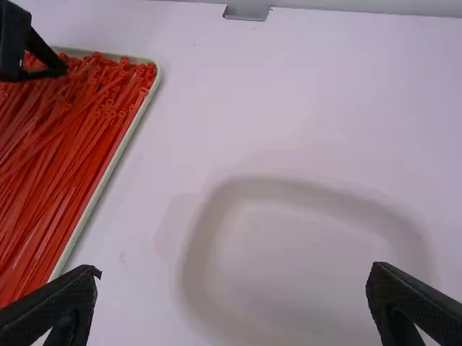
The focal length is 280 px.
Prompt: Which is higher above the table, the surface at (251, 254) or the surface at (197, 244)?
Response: Of the surface at (251, 254) and the surface at (197, 244), the surface at (197, 244) is higher.

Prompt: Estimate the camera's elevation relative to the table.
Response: The lens's height over the table is 264 mm.

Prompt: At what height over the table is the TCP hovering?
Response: To bring its tips level with the table, the hand must descend 165 mm.

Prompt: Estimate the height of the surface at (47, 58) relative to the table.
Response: Measured up from the table, the surface at (47, 58) is at 69 mm.

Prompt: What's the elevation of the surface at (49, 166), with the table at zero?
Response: Relative to the table, the height of the surface at (49, 166) is 15 mm.

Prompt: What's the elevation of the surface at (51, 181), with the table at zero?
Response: Measured up from the table, the surface at (51, 181) is at 16 mm.

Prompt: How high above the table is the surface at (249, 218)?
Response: Relative to the table, the height of the surface at (249, 218) is 0 mm.

